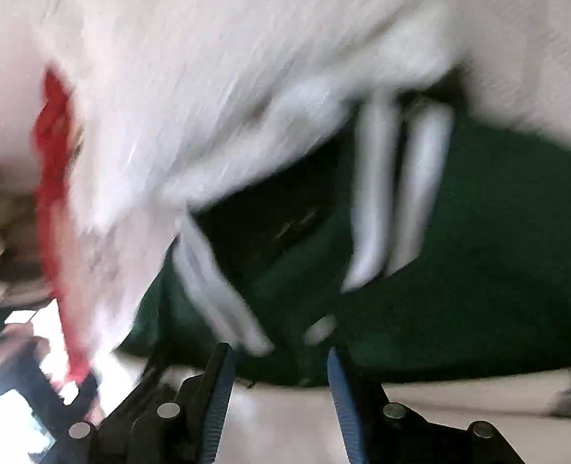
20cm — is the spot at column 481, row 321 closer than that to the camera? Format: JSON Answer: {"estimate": true}
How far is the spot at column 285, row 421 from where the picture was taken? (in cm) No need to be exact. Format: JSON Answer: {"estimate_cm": 18}
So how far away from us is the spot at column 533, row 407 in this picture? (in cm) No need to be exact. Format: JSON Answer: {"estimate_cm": 10}
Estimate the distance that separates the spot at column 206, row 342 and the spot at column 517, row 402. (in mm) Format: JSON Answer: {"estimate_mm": 218}
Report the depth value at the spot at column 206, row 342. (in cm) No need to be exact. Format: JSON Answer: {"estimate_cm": 22}
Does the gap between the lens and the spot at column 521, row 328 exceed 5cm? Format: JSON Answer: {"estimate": true}
